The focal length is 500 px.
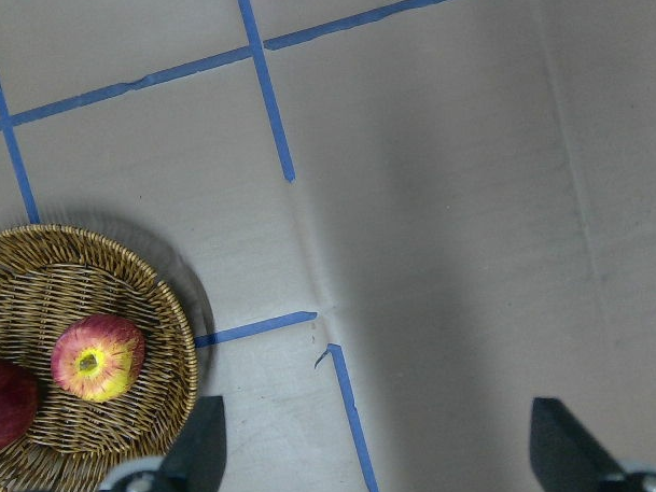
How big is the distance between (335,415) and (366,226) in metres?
0.173

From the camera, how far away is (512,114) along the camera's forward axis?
429 mm

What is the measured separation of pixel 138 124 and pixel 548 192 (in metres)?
0.363

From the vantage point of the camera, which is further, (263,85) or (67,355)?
(263,85)

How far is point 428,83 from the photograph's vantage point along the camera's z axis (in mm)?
430

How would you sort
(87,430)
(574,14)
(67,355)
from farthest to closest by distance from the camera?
(87,430), (574,14), (67,355)

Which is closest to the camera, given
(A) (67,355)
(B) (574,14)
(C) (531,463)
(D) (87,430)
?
(C) (531,463)

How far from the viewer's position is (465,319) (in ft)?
1.457

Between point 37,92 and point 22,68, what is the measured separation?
0.024 meters

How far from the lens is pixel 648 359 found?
43.8 cm

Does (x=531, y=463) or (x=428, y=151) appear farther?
(x=428, y=151)

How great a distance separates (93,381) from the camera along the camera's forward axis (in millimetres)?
392

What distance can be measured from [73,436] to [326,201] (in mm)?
315

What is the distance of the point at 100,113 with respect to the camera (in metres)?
0.447

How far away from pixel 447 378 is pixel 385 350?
61mm

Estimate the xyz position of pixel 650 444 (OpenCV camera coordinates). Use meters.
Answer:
(0.288, 0.177, 0.444)

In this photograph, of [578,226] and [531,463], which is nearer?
[531,463]

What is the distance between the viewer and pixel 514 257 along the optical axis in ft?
1.436

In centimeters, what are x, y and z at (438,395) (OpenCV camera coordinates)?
(10.0, 13.4, 45.0)

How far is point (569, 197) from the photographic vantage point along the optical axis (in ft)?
1.415

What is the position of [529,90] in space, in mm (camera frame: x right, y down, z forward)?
(171, -132, 426)

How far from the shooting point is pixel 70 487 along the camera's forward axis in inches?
3.76

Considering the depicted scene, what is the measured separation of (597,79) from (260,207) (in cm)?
30.8
